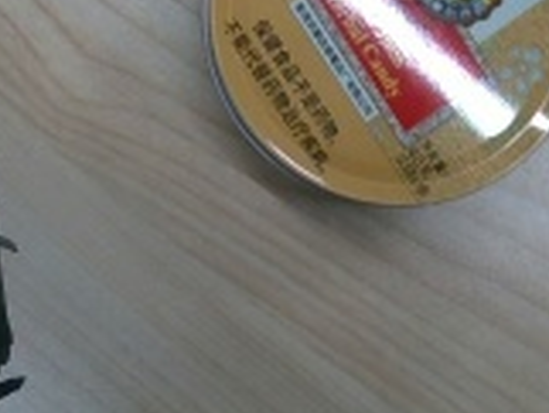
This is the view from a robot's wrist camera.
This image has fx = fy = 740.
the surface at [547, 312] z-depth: 0.162 m
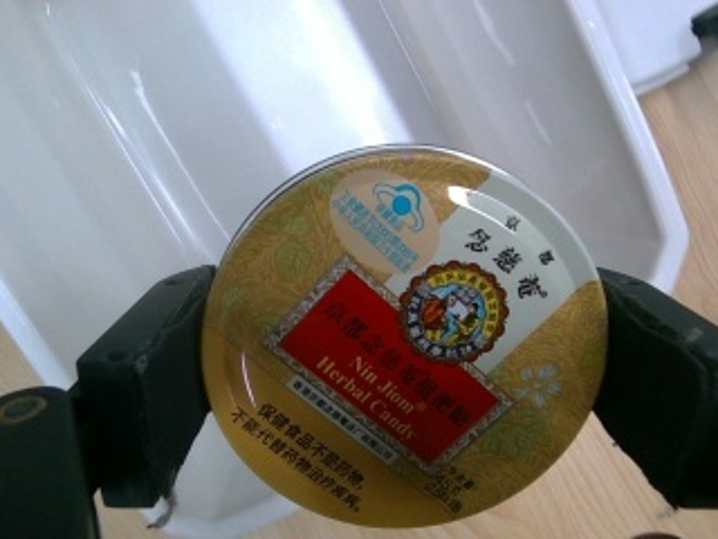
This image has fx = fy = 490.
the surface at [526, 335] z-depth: 0.081 m
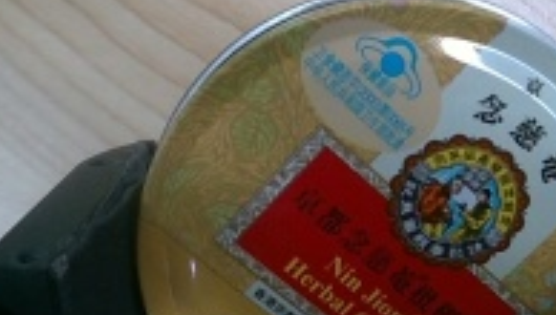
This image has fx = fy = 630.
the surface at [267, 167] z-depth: 0.078 m
